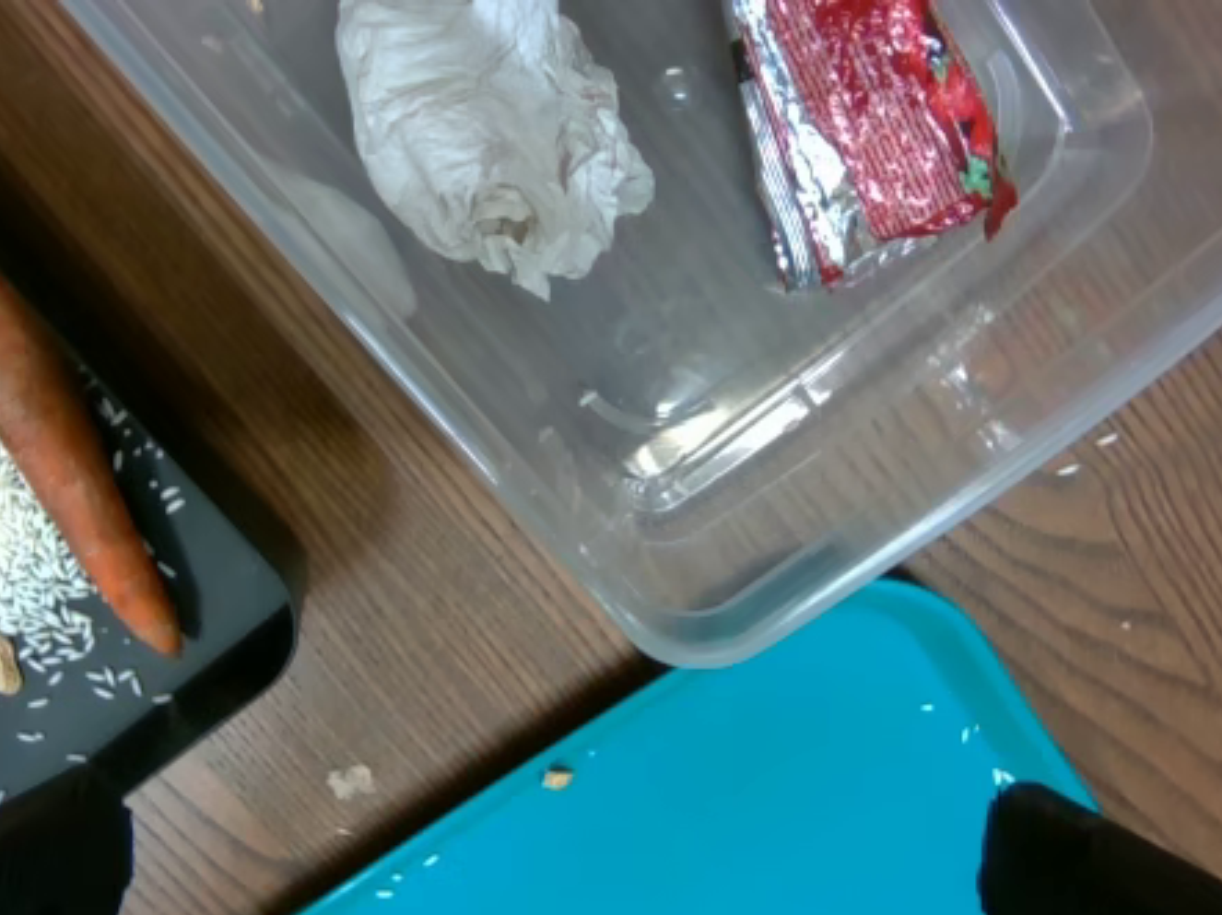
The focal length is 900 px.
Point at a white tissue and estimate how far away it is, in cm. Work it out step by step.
Pixel: (504, 161)
Edges: (372, 177), (614, 82)
Size in pixels = √((614 − 372)² + (177 − 82)²) = 260 px
True size ≈ 6.3 cm
Distance = focal length × true size / size in pixels = 900 × 6.3 / 260 = 21.8 cm
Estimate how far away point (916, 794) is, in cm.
30.5
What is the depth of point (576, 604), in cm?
28.8
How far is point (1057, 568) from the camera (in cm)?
28.8
